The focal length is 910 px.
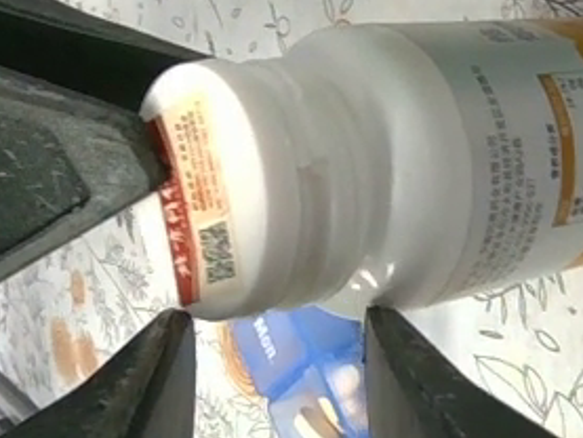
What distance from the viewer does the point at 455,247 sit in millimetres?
147

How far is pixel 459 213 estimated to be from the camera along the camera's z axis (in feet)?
0.471

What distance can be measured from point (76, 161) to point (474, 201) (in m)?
0.063

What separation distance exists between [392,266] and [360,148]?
2.1 centimetres

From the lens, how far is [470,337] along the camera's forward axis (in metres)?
0.248

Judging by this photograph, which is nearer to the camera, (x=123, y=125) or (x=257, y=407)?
(x=123, y=125)

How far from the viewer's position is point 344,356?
0.282 meters

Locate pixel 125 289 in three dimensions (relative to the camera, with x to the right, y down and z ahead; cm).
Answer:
(-8.0, 3.4, 43.9)

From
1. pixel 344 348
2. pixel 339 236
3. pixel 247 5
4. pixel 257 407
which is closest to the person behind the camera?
pixel 339 236

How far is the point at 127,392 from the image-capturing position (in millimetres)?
104

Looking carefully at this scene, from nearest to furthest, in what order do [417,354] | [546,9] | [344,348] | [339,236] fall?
[417,354]
[339,236]
[546,9]
[344,348]

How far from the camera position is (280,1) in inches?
11.73

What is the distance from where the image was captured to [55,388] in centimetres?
55.7

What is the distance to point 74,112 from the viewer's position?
0.461ft

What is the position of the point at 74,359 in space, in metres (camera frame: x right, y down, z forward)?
(-0.124, 0.080, 0.518)

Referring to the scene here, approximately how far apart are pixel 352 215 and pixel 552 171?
0.122 feet

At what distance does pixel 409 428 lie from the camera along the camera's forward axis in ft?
0.324

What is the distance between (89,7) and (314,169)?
0.322 m

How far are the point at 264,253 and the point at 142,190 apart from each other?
0.072ft

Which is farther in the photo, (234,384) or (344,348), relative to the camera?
(234,384)

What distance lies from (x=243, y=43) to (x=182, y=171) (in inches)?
7.51

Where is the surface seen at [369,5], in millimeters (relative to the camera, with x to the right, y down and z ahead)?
(22, -61, 261)

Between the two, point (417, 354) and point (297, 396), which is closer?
point (417, 354)
